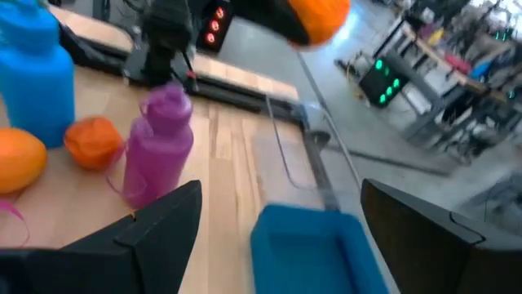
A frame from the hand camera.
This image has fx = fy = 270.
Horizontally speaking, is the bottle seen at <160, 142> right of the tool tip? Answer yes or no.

No

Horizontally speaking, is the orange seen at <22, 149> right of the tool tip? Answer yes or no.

No

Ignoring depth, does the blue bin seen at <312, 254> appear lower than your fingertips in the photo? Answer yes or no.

Yes

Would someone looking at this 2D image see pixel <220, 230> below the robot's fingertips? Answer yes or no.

Yes

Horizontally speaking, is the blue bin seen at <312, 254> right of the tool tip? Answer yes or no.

Yes

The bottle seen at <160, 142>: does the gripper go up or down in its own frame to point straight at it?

down

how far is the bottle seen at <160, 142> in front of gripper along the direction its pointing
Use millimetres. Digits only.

176

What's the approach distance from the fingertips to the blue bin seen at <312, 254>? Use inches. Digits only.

10.0

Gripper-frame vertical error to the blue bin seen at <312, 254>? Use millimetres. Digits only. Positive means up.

-272

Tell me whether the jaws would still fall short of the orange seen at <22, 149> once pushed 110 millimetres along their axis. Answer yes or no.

Yes

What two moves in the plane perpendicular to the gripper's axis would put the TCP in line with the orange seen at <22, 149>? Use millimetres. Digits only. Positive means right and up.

(-281, -55)

